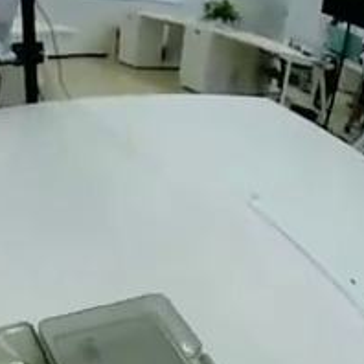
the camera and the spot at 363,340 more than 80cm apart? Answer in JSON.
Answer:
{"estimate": false}
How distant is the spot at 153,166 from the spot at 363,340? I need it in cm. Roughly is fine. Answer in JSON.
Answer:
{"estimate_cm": 39}
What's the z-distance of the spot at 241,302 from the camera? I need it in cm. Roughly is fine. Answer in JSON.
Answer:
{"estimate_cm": 39}
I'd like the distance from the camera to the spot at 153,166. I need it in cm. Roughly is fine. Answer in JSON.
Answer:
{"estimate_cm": 62}
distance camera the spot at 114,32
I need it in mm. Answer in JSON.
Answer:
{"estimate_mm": 4963}
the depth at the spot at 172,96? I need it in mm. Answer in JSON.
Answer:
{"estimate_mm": 1021}
